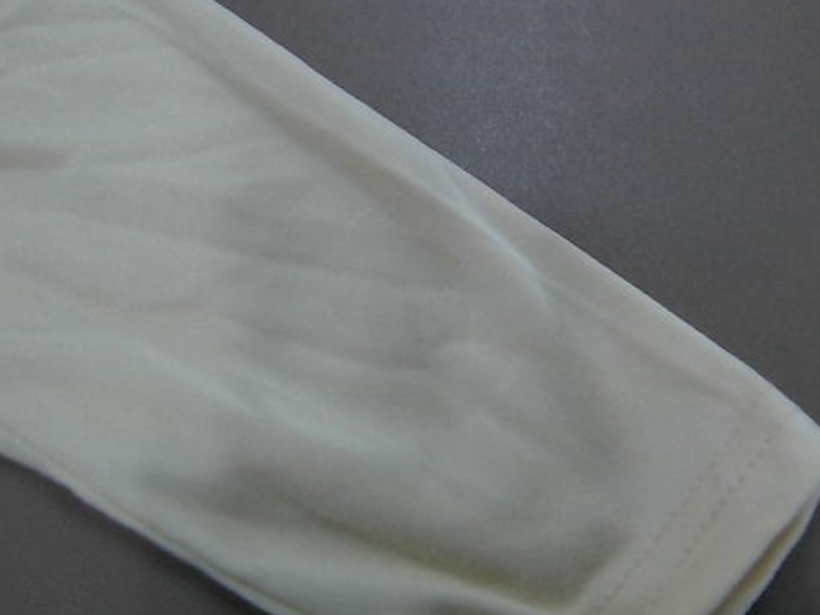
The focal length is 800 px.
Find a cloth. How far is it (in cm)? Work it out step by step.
Location: (222, 304)
Opposite edges: (134, 529), (398, 128)
Apparent span = sqrt((398 - 134)^2 + (529 - 128)^2) = 480 px
Physical span ≈ 11.1 cm
Depth = focal length * physical span / apparent span = 800 * 11.1 / 480 = 18.5 cm
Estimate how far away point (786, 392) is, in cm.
18.6
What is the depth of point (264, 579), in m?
0.17
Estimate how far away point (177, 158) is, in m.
0.20
